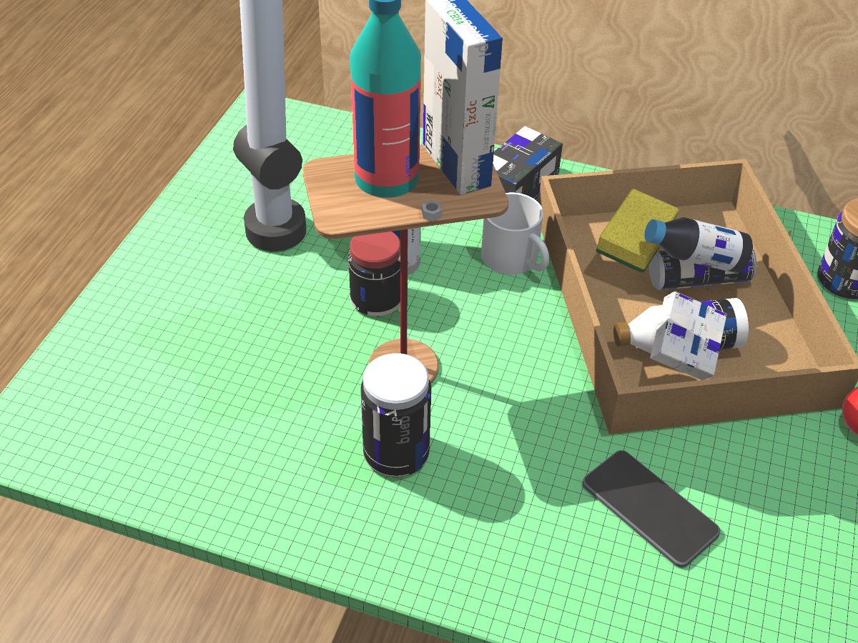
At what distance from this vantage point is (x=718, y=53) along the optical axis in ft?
6.023

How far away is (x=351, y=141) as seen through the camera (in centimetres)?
169.5

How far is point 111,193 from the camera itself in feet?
8.726

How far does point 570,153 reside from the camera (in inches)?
81.85

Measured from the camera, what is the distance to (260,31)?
1.291 m

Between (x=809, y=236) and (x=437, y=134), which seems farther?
(x=809, y=236)

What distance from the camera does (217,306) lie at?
1.444 meters

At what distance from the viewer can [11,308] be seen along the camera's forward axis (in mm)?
2388

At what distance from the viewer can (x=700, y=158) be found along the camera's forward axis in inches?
78.39

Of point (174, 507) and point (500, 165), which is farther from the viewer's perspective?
point (500, 165)

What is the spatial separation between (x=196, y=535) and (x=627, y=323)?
581mm

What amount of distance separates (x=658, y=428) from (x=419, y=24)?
99.6 cm

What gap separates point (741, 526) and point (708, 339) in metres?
0.228

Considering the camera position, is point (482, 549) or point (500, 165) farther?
point (500, 165)

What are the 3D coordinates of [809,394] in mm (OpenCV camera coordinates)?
(458, 87, 1312)

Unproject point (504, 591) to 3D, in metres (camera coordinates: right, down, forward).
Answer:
(0.080, 0.288, 1.162)

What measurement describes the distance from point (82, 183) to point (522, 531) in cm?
184.7
